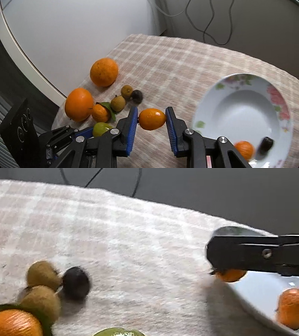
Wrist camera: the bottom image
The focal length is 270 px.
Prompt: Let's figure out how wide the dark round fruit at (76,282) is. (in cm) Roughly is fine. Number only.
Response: 2

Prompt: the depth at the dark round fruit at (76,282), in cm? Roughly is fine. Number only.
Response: 19

